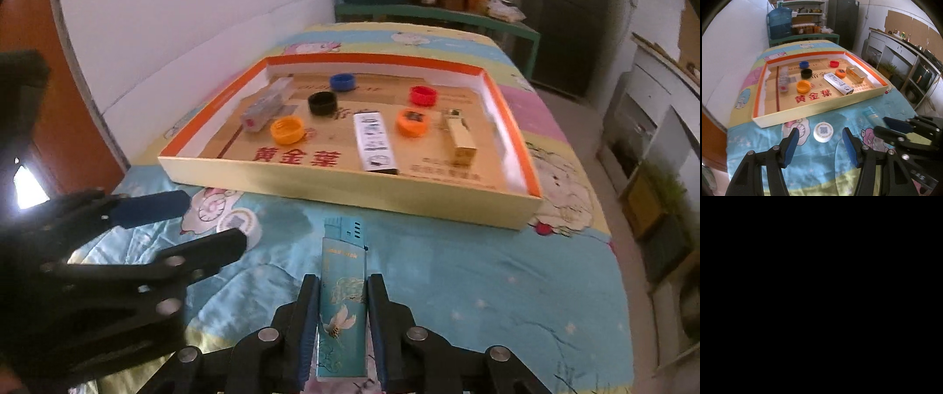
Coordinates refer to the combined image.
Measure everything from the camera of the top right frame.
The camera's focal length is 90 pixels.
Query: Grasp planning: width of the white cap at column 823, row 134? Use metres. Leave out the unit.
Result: 0.029
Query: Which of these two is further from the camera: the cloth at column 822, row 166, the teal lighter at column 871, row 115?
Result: teal lighter
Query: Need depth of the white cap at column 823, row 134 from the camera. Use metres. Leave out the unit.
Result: 0.129
